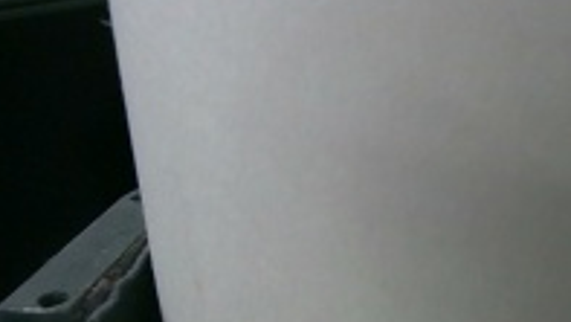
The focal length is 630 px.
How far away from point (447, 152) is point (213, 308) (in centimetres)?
2.9

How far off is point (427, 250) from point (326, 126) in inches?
0.53

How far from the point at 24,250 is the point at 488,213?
1282 millimetres

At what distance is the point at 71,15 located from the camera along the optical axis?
3.988ft

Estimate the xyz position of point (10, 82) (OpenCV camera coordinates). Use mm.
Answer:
(-461, -134, 1184)

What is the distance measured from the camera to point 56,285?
2.83 inches

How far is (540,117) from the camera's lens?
48mm

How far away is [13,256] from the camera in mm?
1222

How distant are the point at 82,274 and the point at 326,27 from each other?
41 millimetres

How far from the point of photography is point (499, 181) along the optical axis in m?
0.049

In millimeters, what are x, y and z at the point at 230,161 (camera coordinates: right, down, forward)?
(-5, 0, 58)

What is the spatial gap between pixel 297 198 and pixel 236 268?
0.033 ft

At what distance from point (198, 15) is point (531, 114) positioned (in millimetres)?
29

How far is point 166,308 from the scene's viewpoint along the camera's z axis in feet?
0.237

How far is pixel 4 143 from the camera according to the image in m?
1.193

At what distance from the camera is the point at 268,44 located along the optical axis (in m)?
0.053

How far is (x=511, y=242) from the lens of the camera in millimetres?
50

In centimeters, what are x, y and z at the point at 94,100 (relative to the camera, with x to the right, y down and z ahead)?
(-34.6, -11.3, 125.9)
